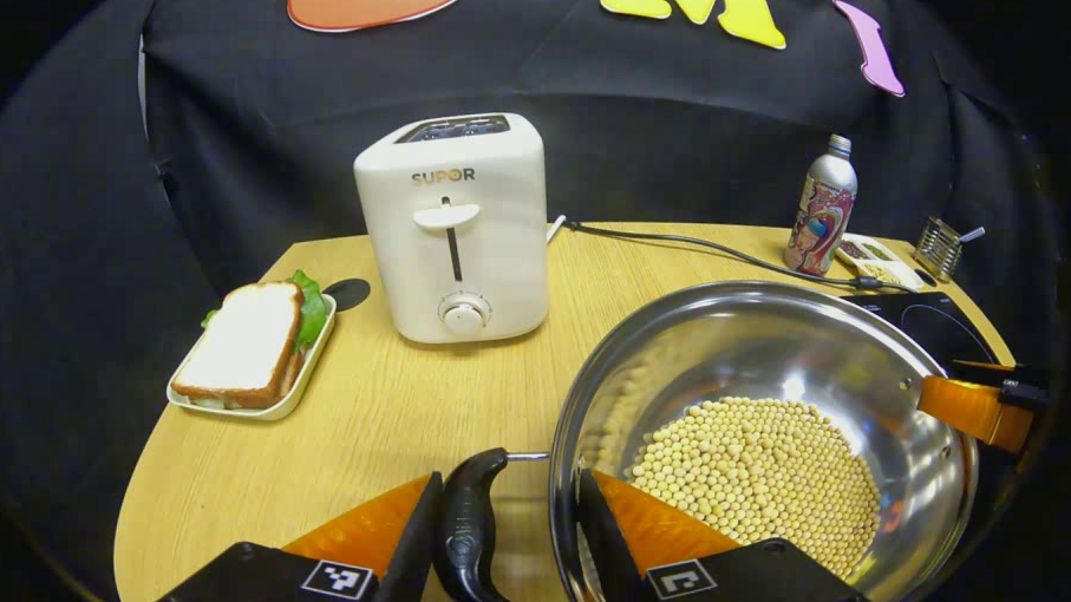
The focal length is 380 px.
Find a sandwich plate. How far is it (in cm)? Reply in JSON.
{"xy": [282, 406], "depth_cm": 20.3}
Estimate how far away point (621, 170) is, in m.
0.487
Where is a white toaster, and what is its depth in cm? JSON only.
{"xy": [451, 170], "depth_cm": 18.5}
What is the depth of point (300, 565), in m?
0.061
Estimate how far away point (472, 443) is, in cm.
20.3
